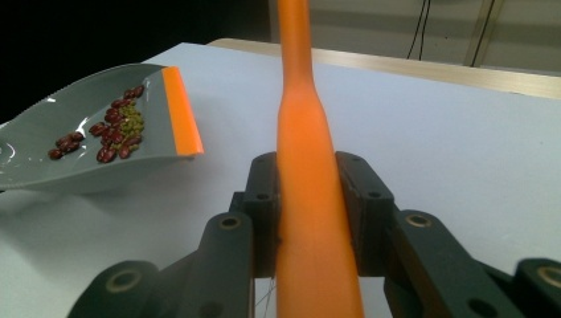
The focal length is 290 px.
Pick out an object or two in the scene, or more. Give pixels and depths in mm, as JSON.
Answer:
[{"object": "pan", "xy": [85, 147], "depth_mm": 269}, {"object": "handle", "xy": [311, 199], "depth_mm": 89}]

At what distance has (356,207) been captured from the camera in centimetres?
7.9

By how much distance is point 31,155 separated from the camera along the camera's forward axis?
257 mm

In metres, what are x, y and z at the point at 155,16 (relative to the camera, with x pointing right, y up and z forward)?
(-0.393, 0.447, 0.902)

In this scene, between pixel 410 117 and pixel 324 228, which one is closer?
pixel 324 228

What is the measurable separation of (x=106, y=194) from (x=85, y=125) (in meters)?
0.090

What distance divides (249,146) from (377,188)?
212mm

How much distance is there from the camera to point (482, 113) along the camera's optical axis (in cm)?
28.1

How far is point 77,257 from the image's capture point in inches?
8.09

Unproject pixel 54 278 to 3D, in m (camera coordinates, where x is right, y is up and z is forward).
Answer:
(-0.153, -0.082, 0.194)

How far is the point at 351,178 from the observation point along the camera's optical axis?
0.088 meters

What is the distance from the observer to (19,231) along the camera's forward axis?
0.763ft

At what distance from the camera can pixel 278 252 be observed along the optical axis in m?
0.081

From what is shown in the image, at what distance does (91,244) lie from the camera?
213 millimetres

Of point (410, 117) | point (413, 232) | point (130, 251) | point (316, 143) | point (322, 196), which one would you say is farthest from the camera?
point (410, 117)

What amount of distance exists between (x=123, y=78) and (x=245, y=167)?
177mm

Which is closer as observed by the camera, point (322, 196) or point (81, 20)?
point (322, 196)

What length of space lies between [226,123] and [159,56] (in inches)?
11.99
